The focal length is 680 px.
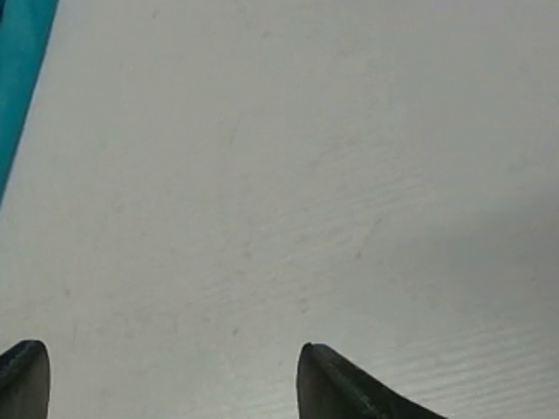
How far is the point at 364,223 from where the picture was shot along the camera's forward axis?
0.331 meters

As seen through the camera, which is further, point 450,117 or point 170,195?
point 170,195

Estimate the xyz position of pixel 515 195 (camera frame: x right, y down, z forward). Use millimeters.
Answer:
(100, -5, 309)

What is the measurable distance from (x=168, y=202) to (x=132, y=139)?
0.054 meters

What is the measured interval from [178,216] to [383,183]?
11.4 cm

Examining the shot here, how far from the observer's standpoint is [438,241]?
31.4cm

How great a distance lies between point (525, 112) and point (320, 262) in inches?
4.40

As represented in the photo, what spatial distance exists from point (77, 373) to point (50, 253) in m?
0.082

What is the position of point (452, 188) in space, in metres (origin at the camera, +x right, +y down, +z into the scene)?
(0.076, -0.009, 0.320)

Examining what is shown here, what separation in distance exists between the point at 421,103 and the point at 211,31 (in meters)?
0.141

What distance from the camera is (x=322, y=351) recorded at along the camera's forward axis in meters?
0.136

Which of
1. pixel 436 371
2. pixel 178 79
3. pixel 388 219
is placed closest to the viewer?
pixel 436 371

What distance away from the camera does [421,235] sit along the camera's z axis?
319 millimetres

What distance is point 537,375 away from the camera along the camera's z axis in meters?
0.280

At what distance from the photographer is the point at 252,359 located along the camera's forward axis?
1.080 ft

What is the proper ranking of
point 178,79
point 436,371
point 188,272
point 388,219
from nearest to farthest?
point 436,371 < point 388,219 < point 188,272 < point 178,79

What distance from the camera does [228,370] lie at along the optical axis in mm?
332

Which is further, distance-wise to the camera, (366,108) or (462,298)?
(366,108)

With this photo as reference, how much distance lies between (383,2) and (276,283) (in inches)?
6.15

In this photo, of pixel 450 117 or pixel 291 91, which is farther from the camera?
pixel 291 91

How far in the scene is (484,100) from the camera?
1.081ft

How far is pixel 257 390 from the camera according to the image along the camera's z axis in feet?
1.058

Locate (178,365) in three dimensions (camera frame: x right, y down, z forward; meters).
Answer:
(-0.052, 0.081, 0.344)
